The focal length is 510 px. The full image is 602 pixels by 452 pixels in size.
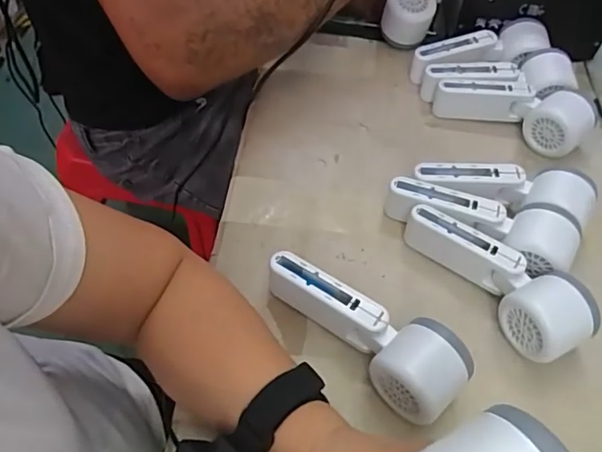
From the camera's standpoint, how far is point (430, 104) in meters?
0.575

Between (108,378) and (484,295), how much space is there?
349 millimetres

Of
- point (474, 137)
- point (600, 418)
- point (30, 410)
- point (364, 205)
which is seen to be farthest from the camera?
point (474, 137)

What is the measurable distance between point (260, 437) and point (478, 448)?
0.144m

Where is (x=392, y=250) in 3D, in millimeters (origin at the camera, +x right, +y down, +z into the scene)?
(84, 23, 465)

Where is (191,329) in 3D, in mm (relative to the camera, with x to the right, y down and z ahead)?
(-71, 67, 333)

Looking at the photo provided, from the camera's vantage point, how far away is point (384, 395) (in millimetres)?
375

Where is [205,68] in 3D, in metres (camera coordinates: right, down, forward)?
(-0.087, -0.143, 0.464)

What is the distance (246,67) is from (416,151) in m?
0.195

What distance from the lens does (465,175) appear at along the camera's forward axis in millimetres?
468

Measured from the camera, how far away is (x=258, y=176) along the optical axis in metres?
0.497

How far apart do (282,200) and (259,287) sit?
8.8 cm

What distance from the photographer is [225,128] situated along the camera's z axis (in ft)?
2.377

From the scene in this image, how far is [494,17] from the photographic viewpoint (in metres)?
0.589

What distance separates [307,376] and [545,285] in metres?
0.211

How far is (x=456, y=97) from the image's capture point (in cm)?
54.4

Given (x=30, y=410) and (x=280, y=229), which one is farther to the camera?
(x=280, y=229)

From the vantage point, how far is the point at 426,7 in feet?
1.885

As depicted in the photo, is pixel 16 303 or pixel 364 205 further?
pixel 364 205

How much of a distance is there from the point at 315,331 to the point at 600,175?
1.150 feet

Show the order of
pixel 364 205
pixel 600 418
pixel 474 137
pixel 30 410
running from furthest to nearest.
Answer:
1. pixel 474 137
2. pixel 364 205
3. pixel 600 418
4. pixel 30 410

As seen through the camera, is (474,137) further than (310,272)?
Yes

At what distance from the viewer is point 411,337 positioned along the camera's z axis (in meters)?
0.368
